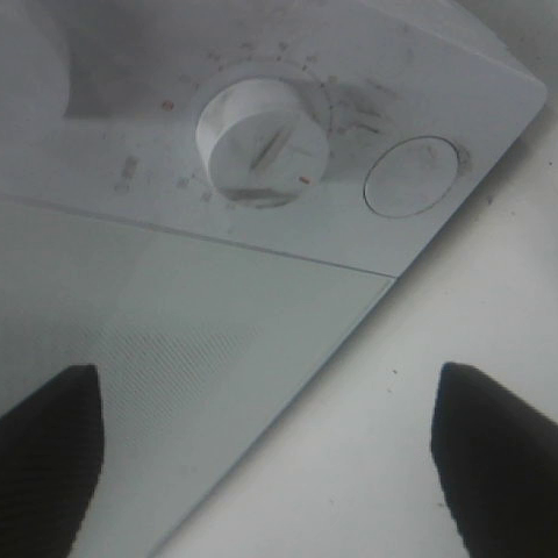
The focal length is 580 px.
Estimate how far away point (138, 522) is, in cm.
35.5
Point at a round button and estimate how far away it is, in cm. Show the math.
Position in the image: (410, 179)
Edge pixels: (373, 210), (451, 145)
Size in pixels = √((451 - 373)² + (210 - 145)²) = 102 px
True size ≈ 3.4 cm
Distance = focal length × true size / size in pixels = 580 × 3.4 / 102 = 19.3 cm
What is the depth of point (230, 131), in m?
0.157
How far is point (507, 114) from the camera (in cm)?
19.8
